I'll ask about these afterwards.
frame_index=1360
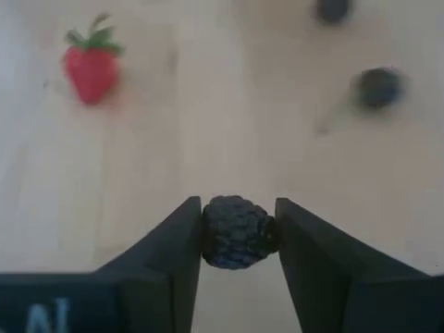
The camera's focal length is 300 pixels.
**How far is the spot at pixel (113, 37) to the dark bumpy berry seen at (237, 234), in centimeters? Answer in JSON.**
{"estimate_cm": 18.9}

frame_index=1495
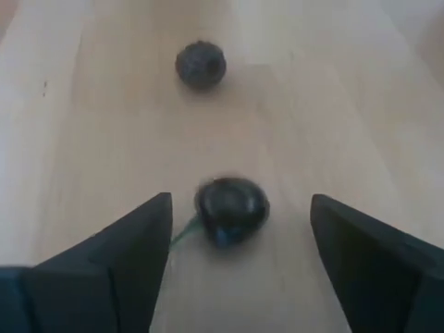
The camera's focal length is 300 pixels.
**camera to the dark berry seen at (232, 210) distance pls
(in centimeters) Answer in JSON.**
{"estimate_cm": 9.4}

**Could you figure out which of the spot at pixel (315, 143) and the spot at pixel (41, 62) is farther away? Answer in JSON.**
{"estimate": "spot at pixel (41, 62)"}

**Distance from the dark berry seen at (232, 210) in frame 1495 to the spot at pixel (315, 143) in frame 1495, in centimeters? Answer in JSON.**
{"estimate_cm": 5.8}

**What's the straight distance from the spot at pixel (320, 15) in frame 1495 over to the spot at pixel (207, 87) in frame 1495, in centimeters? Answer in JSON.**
{"estimate_cm": 9.6}

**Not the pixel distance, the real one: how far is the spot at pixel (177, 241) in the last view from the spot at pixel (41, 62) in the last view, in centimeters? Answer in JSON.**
{"estimate_cm": 12.9}

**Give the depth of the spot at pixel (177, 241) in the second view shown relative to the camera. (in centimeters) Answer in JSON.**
{"estimate_cm": 10.4}

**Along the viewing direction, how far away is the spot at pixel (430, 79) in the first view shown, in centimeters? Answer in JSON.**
{"estimate_cm": 19.8}

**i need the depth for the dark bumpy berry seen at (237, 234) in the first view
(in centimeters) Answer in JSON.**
{"estimate_cm": 9.7}

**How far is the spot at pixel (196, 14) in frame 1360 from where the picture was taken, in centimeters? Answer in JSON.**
{"estimate_cm": 23.0}

